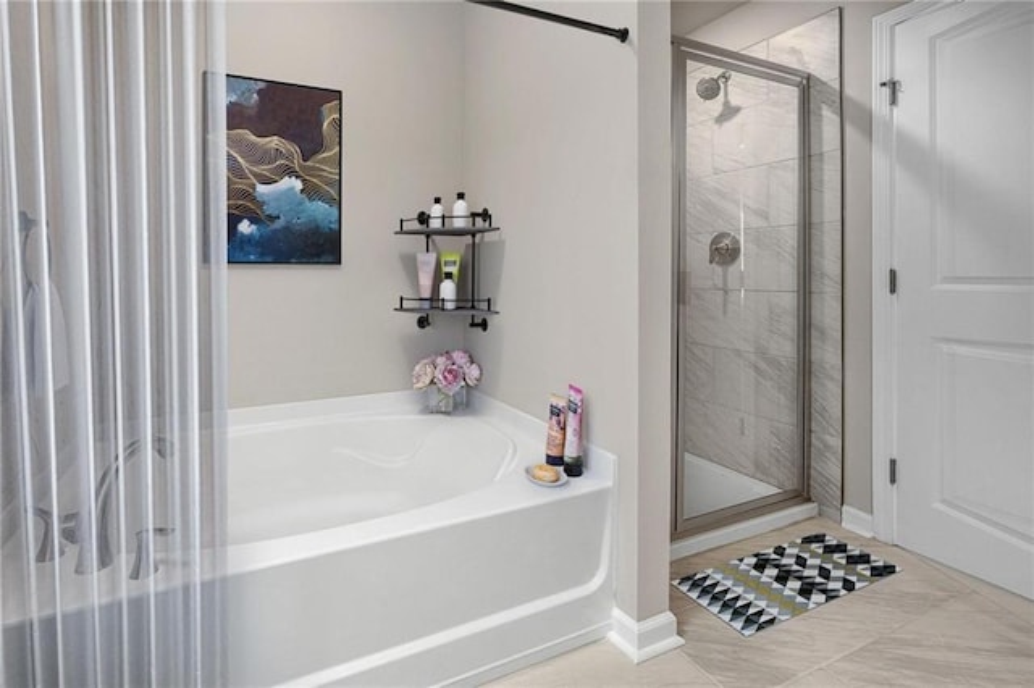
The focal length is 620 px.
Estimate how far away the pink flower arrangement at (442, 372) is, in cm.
272.3
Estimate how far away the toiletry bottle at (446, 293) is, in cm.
264.5
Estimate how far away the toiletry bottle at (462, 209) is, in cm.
263.1
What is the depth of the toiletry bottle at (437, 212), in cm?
263.1
